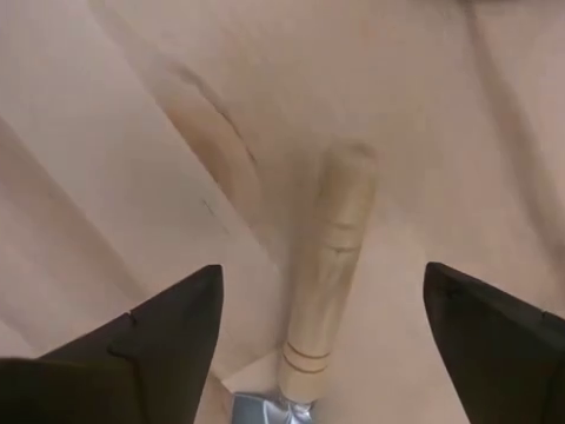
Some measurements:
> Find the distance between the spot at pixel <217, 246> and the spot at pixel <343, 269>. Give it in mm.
43
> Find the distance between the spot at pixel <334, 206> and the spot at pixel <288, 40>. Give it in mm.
51
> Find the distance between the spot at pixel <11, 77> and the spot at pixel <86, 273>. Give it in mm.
64
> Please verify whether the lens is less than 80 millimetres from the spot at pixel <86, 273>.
no
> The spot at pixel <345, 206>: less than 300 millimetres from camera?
yes
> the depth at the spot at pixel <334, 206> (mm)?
121
